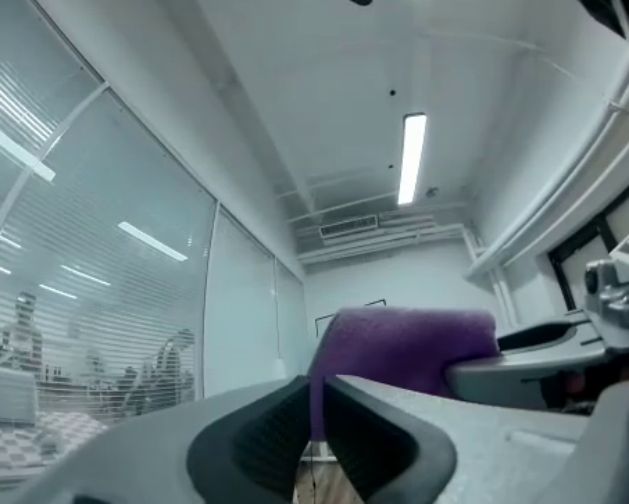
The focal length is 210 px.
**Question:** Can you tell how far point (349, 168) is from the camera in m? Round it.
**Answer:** 2.7 m

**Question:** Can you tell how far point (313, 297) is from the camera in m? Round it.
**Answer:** 3.4 m

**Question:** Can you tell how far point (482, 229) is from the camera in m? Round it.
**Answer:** 2.9 m

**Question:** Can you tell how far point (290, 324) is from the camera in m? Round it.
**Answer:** 2.6 m

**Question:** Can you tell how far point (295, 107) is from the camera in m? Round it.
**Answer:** 2.0 m

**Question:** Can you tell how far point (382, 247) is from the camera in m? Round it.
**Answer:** 3.3 m

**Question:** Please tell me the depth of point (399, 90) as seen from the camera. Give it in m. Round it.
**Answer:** 1.8 m

